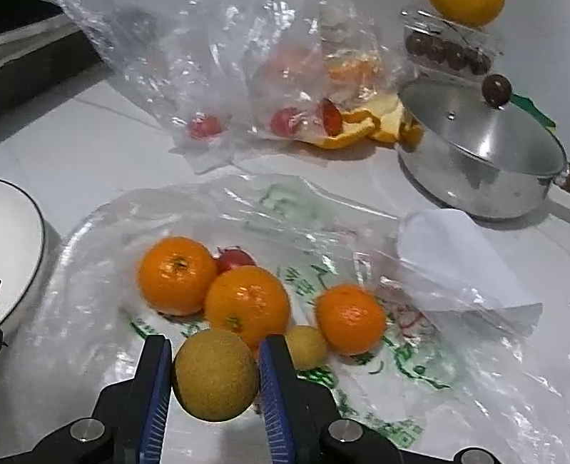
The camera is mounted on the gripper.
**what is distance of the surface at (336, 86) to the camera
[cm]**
42.0 cm

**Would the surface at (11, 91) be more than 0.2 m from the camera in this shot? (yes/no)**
yes

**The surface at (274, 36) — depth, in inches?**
13.8 in

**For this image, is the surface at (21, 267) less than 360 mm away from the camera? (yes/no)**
yes

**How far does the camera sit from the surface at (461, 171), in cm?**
33.3 cm

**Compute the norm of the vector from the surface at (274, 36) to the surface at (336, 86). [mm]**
94 mm

